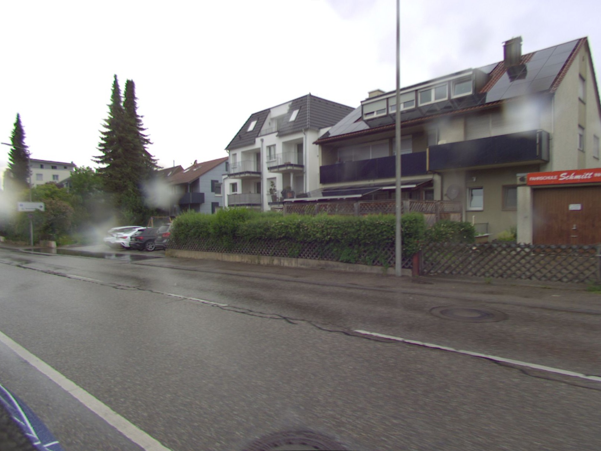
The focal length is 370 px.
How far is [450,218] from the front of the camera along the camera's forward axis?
500 inches

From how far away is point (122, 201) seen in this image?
3919 centimetres

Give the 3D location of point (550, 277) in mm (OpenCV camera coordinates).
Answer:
(5575, 1139, 8107)

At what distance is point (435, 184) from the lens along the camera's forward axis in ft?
65.2

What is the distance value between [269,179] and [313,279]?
933 inches

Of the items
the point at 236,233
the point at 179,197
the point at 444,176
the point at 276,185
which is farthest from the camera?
the point at 179,197

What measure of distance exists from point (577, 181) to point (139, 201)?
3849 centimetres

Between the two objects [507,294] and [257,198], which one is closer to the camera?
[507,294]

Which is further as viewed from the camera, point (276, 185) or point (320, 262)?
point (276, 185)

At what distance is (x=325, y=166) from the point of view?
84.4 feet

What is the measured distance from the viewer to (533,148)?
15.3m

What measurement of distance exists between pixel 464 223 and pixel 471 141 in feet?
20.4

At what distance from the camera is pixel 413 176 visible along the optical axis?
20.8 meters

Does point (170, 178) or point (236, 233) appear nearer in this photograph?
point (236, 233)

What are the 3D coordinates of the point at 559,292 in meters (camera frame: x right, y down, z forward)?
(5.45, 1.37, 7.65)

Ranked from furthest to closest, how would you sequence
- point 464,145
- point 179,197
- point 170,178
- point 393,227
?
1. point 170,178
2. point 179,197
3. point 464,145
4. point 393,227

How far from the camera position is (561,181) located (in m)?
11.8

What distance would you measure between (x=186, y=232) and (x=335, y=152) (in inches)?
535

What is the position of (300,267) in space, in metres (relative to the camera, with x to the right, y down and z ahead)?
(0.00, 1.41, 13.03)

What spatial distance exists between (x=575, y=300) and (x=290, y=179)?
77.9ft

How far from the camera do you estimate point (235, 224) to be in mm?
15055

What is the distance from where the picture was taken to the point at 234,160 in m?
37.7

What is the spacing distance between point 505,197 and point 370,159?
8187 mm
